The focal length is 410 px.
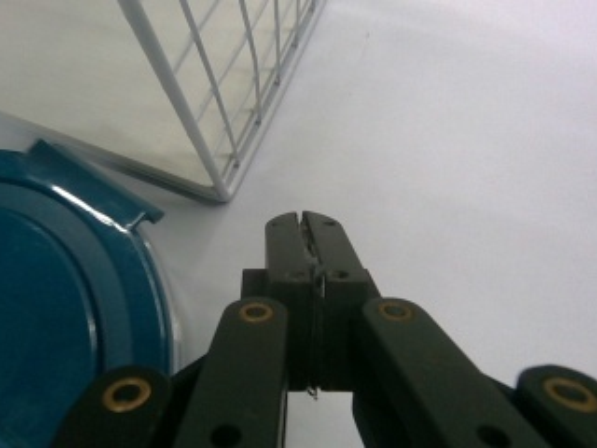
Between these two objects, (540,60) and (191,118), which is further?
(540,60)

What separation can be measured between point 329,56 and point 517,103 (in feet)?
0.323

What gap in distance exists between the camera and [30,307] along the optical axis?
0.113 meters

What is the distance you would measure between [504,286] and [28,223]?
0.617 ft

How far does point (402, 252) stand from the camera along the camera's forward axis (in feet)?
0.624

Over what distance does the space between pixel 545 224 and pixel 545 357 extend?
5.9 cm

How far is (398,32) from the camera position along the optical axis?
225 mm

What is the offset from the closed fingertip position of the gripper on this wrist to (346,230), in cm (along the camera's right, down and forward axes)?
(2.2, -0.3, 8.1)

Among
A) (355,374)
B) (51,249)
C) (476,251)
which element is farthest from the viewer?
(476,251)

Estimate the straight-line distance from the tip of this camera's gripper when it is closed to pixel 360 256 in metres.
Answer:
0.082

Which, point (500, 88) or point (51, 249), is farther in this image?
point (500, 88)

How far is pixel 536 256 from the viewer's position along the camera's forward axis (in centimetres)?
18.9

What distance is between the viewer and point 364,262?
189 mm

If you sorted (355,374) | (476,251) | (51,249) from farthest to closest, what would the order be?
(476,251), (51,249), (355,374)

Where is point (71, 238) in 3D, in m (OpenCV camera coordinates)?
(-0.070, 0.004, 0.119)

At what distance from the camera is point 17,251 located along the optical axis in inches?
4.61

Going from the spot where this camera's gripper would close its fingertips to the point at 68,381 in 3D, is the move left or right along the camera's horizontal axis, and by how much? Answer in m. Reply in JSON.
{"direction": "left", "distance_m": 0.064}

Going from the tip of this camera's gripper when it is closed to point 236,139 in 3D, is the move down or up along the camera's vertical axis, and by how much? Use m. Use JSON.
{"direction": "up", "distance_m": 0.047}

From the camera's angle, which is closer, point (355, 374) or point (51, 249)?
point (355, 374)

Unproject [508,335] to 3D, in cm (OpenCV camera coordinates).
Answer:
(8.9, 4.7, 17.9)

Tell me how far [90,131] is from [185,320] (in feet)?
0.358

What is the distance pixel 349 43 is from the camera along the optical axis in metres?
0.224

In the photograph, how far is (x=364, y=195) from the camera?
199 mm

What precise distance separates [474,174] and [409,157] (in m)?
0.031

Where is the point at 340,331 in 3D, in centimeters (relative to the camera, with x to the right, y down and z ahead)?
(0.8, 2.1, 8.0)

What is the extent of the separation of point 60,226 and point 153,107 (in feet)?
0.330

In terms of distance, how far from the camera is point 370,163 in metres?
0.203
